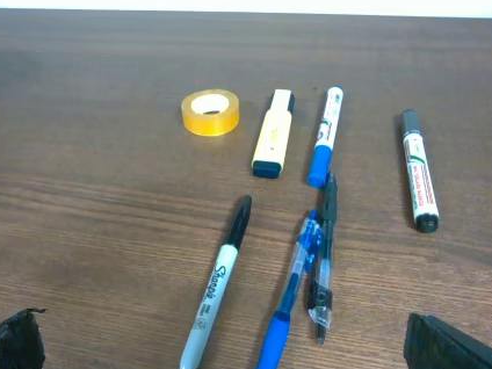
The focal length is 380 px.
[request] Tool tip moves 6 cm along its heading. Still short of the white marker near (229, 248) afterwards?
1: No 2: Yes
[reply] 2
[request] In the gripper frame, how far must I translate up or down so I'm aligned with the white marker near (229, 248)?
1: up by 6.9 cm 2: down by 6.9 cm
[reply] 2
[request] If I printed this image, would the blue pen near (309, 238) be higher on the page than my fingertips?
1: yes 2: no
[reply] 1
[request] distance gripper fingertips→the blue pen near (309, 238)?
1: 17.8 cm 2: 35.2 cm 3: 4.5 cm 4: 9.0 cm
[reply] 1
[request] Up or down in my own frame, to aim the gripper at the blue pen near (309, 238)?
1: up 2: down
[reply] 2
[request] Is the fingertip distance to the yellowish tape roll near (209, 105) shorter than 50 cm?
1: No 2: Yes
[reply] 2
